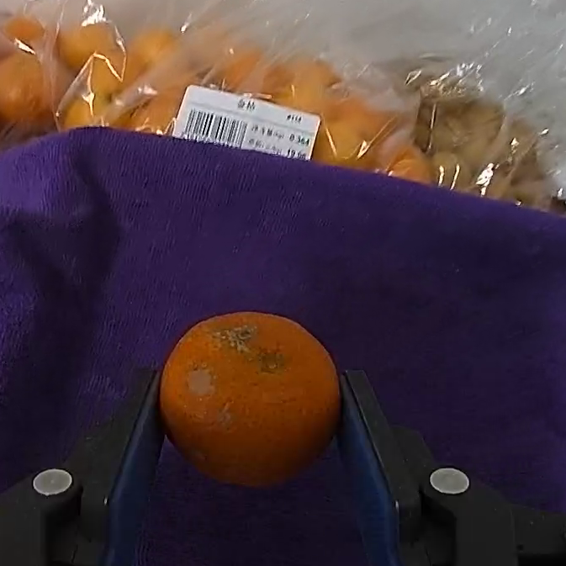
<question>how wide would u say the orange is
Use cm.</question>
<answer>3.9 centimetres</answer>
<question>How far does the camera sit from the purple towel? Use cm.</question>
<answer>18.7 centimetres</answer>
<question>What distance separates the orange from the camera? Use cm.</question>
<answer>9.9 centimetres</answer>
